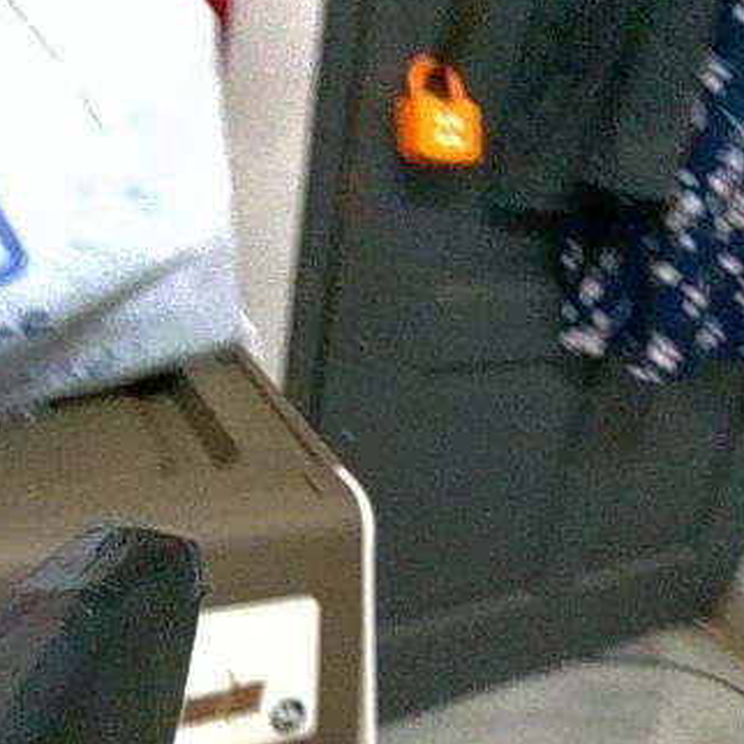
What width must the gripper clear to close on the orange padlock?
Roughly 7 centimetres.
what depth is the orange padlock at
About 72 centimetres from the camera.
